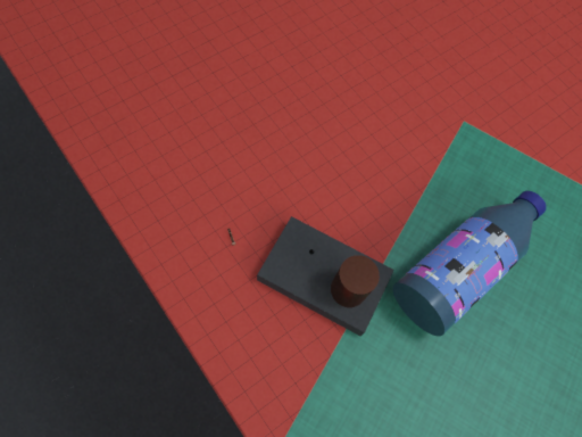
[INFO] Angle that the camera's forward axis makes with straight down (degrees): 23
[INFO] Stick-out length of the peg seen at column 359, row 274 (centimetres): 5.1
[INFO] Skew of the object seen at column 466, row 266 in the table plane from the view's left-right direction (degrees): 41
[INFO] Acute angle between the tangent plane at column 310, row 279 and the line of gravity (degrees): 90
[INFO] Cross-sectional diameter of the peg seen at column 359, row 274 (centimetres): 3.6
